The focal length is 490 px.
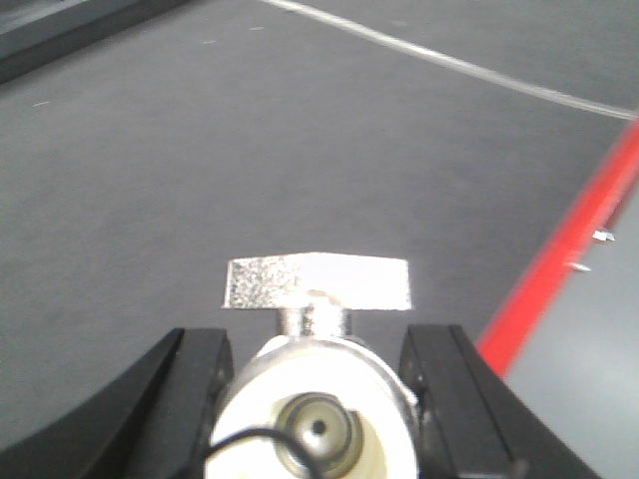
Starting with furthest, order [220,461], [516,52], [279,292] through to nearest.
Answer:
1. [516,52]
2. [279,292]
3. [220,461]

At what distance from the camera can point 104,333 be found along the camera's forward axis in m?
0.516

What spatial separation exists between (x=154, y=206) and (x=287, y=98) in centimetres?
29.9

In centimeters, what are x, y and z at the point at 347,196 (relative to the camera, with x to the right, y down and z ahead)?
(5.4, -2.9, 66.0)

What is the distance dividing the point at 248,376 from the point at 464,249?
0.533 metres

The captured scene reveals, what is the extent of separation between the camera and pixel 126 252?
0.610 metres

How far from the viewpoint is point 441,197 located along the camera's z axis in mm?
665

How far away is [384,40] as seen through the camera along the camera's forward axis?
930 mm

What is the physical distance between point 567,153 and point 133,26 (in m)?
0.830

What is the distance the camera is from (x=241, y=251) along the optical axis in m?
0.611

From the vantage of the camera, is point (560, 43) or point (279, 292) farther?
point (560, 43)

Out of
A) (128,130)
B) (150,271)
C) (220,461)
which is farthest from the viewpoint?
(128,130)

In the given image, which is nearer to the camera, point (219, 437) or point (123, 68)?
point (219, 437)

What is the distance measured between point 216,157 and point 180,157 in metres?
0.057

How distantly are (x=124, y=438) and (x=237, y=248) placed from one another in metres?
0.540

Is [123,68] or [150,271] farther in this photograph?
[123,68]

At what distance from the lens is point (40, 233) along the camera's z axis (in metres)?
0.614

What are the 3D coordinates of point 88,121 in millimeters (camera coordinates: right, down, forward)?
(-356, -156, 806)

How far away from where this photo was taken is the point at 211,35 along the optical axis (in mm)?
965

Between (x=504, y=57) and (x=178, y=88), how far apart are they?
0.582 metres

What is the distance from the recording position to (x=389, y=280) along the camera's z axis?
0.161 meters

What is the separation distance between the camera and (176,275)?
571mm

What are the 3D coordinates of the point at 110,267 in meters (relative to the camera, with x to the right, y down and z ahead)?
(-0.237, 0.061, 0.593)
